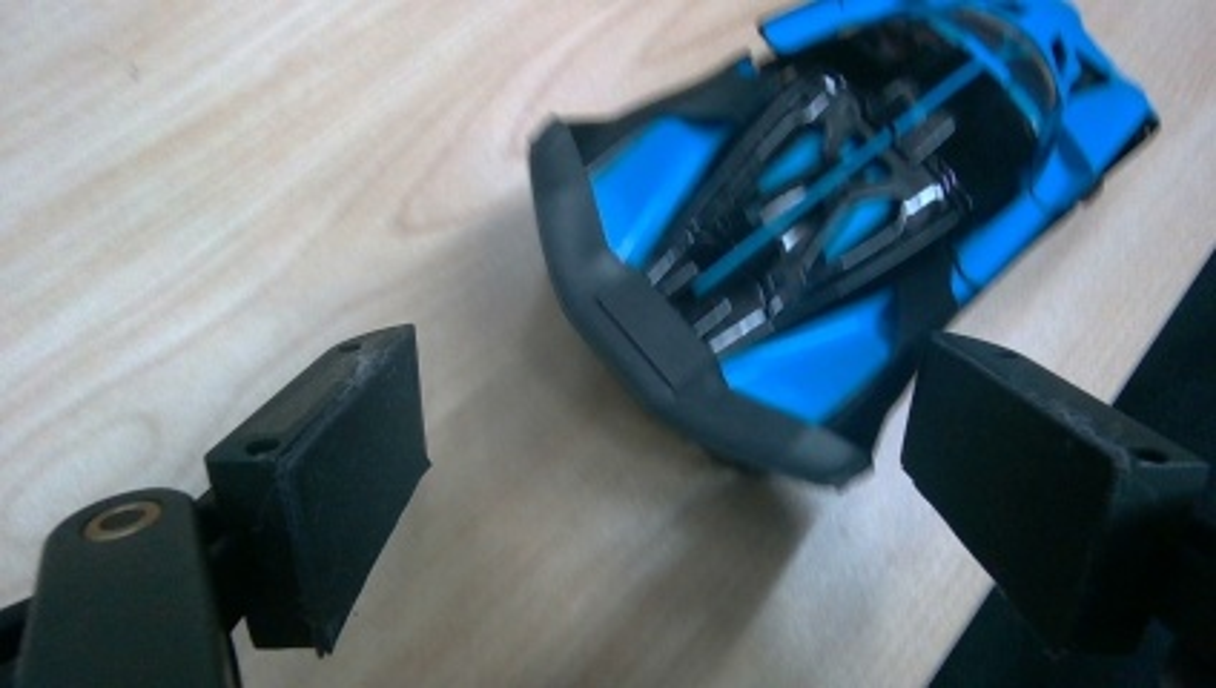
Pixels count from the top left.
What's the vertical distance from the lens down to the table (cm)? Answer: The camera is at 11.6 cm.
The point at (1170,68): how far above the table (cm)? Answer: Its height is 0.0 cm.
